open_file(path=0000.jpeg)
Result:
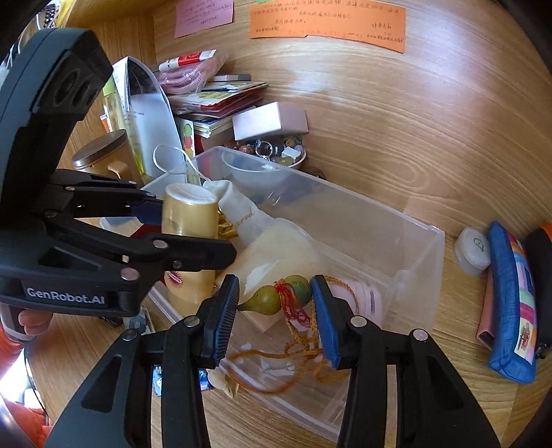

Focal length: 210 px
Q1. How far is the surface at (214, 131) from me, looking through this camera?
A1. The camera is 236 mm from the surface at (214, 131).

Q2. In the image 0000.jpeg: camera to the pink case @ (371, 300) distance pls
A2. The depth is 117 mm.

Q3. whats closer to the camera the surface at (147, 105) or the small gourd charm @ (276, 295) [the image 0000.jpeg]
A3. The nearer one is the small gourd charm @ (276, 295).

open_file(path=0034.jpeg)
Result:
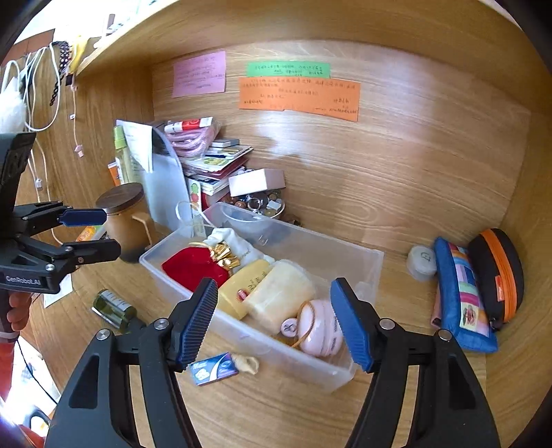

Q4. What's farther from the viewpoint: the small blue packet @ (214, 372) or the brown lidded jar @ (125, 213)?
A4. The brown lidded jar is farther.

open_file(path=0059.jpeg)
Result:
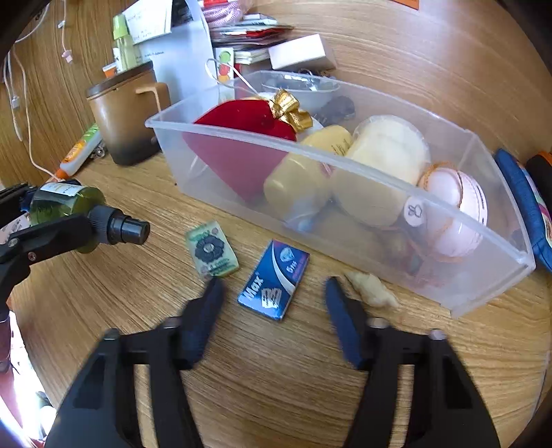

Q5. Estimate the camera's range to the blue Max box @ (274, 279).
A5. Looks like 120 mm.

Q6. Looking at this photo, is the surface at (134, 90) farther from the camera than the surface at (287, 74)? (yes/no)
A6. No.

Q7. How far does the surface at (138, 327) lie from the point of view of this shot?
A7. Somewhere near 105 mm.

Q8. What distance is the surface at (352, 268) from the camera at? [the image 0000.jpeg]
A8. It's roughly 201 mm from the lens.

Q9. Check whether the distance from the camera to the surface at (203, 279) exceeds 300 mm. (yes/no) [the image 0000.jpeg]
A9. No.

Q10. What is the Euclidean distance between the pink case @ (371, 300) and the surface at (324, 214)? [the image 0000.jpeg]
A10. Straight line: 101 mm.

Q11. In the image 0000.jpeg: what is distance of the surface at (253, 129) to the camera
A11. Depth: 233 mm.

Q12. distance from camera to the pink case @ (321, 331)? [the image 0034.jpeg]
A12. Roughly 172 mm from the viewpoint.

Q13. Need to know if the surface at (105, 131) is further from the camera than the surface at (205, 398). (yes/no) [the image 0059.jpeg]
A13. Yes.

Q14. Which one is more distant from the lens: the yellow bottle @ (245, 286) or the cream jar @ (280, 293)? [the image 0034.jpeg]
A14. I'd go with the yellow bottle.

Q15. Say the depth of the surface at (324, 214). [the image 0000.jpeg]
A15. Approximately 198 mm.

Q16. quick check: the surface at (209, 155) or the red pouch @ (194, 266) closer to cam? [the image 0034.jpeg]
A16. The red pouch @ (194, 266) is closer.

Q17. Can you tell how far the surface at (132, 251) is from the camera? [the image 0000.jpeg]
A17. 73 mm.

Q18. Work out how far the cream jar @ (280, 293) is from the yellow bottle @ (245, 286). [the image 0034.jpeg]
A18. It comes to 52 mm.

